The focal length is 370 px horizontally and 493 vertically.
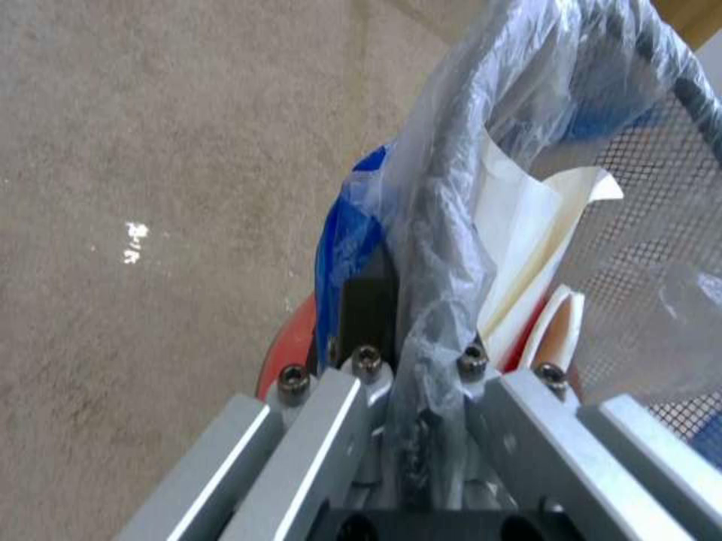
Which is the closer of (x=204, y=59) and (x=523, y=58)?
(x=523, y=58)

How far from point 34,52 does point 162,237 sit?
0.742ft

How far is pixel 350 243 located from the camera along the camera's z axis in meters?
0.138

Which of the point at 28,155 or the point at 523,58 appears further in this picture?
the point at 28,155

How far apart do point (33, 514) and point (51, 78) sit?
35.7cm

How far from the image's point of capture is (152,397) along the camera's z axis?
372mm

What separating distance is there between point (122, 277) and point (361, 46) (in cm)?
53.5

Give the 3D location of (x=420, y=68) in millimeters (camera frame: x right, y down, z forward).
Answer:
(128, -324, 789)

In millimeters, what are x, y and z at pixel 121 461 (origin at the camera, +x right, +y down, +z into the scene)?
(-229, 139, 348)

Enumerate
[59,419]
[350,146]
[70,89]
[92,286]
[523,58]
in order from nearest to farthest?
[523,58] < [59,419] < [92,286] < [70,89] < [350,146]

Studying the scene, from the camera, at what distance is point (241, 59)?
22.32 inches

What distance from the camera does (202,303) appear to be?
423 mm

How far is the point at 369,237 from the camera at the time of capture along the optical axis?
13.7 centimetres

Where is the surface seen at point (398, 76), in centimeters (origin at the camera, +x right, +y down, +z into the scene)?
(7.8, -29.4, 74.6)

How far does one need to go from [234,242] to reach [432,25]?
26.48 inches

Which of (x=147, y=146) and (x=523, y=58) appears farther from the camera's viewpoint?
(x=147, y=146)

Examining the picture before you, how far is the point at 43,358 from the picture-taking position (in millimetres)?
347

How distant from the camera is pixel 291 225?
1.679 ft

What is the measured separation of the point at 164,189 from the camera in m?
0.445

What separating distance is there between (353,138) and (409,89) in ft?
0.649

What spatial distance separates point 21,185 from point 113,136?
9.8cm

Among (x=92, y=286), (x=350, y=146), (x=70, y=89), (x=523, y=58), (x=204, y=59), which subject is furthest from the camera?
(x=350, y=146)

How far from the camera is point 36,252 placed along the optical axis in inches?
14.44
